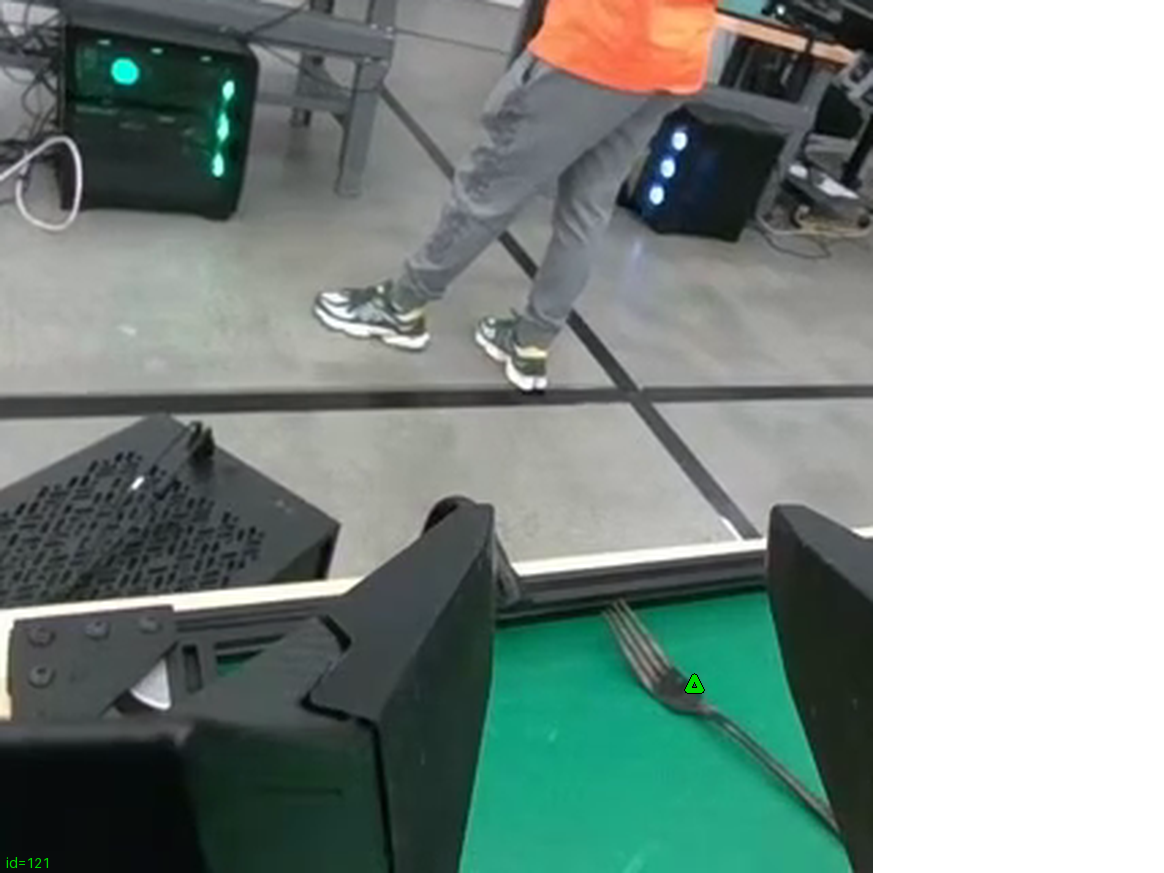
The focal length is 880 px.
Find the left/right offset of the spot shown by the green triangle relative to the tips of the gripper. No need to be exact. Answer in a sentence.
My estimate is 6 centimetres right.

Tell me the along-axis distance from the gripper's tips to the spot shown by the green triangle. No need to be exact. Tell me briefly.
Roughly 29 centimetres ahead of the tips.

